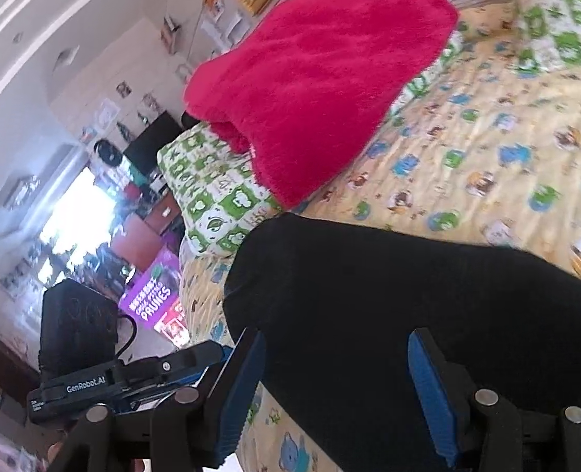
Q: How far back from the lens is the point at (345, 462)? [inches]
A: About 5.9 in.
Q: How far back from the lens is the point at (191, 105)? [inches]
A: About 18.9 in.
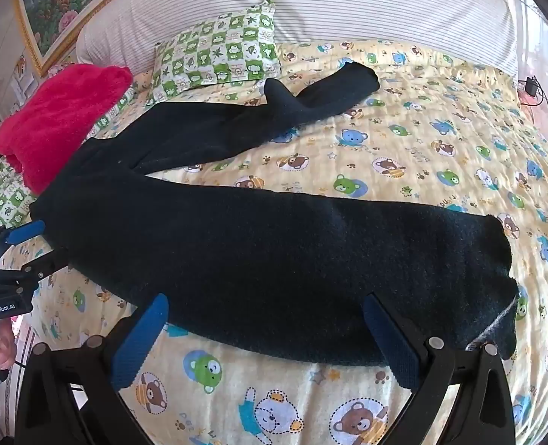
Q: How far back from the lens is the point at (159, 215)? [inches]
A: About 8.2 in.
Q: How far back from the lens is the point at (140, 171)? [inches]
A: About 11.1 in.
